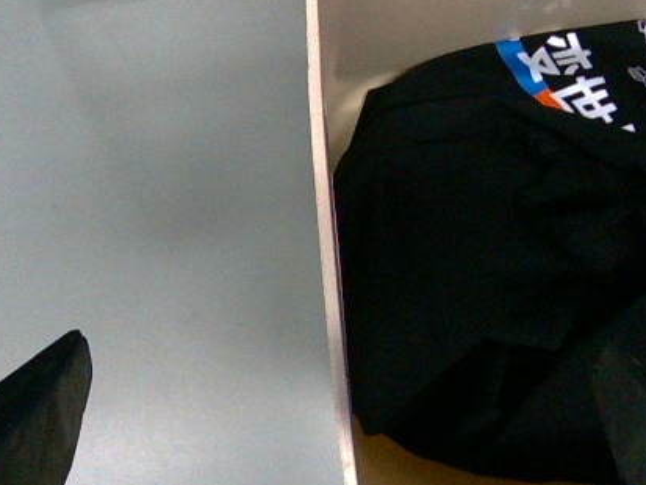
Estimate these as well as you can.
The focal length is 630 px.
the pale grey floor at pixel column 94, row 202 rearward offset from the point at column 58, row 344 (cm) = 25.9
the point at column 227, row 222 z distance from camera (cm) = 35.0
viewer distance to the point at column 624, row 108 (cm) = 33.6
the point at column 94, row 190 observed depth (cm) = 35.2
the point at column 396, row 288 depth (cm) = 32.0
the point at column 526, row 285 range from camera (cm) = 31.9
